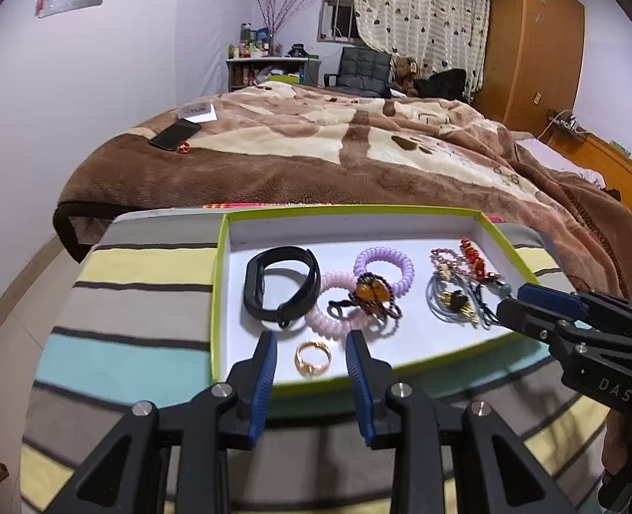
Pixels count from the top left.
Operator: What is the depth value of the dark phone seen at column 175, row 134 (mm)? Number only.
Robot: 585
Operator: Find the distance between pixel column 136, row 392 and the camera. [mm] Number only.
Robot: 126
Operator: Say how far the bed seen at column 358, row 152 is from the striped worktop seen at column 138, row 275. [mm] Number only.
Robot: 572
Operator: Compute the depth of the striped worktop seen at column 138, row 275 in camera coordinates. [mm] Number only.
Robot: 197
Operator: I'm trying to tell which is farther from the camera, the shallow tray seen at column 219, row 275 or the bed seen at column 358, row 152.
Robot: bed
